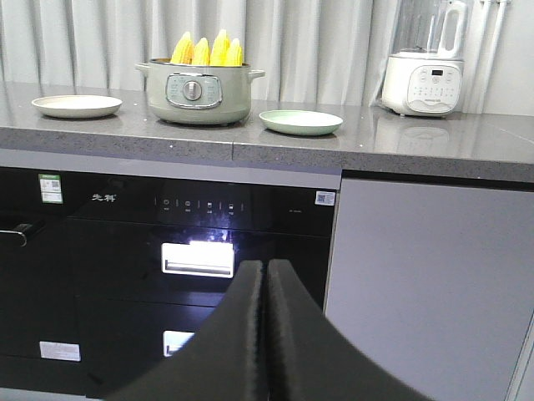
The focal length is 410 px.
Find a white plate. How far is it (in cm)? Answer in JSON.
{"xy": [294, 117], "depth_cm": 105.5}
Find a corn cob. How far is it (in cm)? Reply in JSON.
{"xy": [234, 54], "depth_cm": 101.1}
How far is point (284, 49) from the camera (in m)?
1.391
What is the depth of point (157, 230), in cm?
92.2
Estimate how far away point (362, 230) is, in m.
0.888
